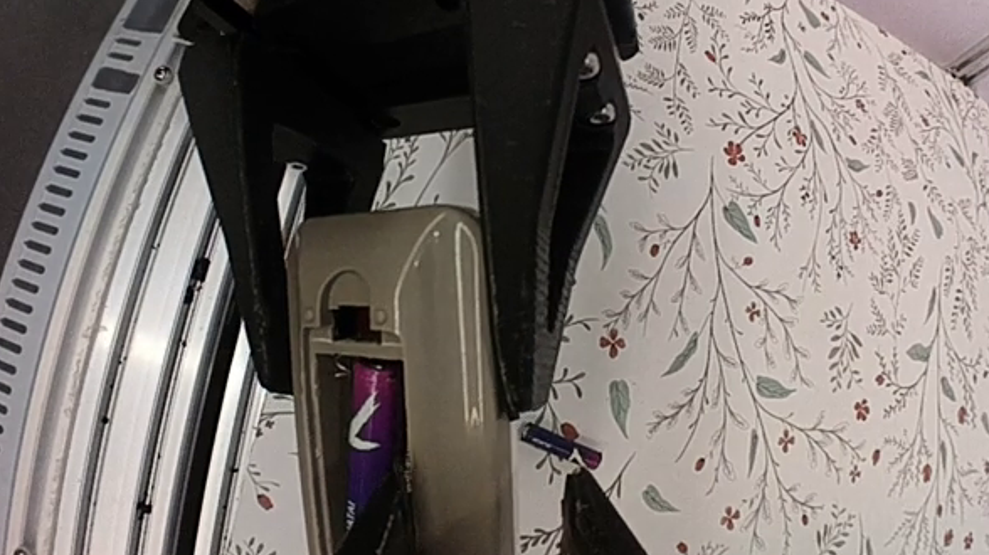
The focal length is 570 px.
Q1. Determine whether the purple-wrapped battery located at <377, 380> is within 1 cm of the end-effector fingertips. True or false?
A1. False

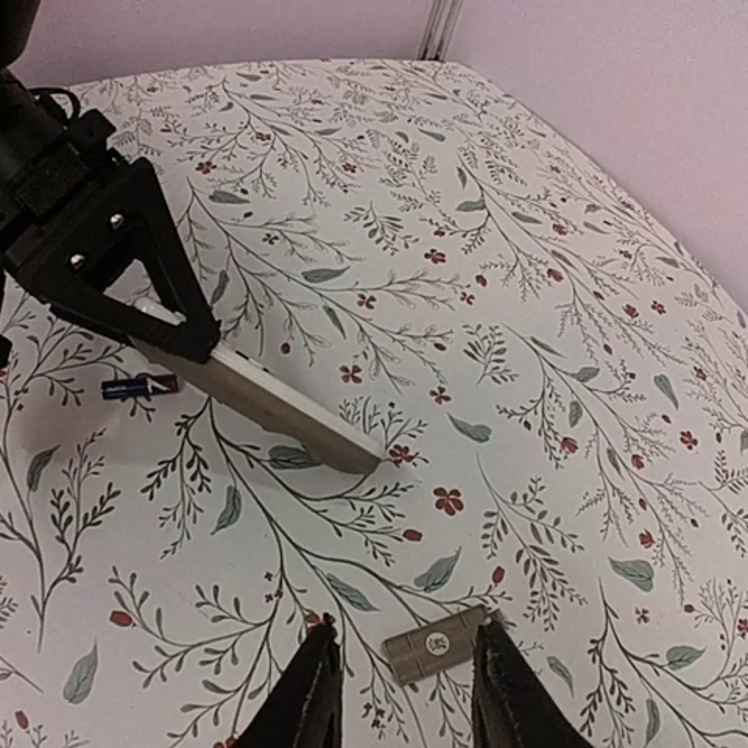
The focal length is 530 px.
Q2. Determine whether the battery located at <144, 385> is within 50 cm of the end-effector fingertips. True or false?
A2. True

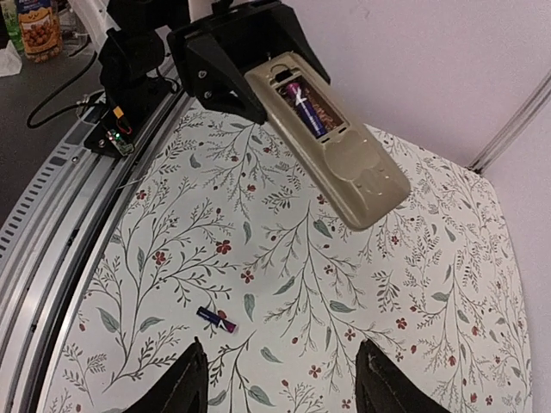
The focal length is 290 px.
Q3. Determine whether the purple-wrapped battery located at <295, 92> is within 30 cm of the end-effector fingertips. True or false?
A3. True

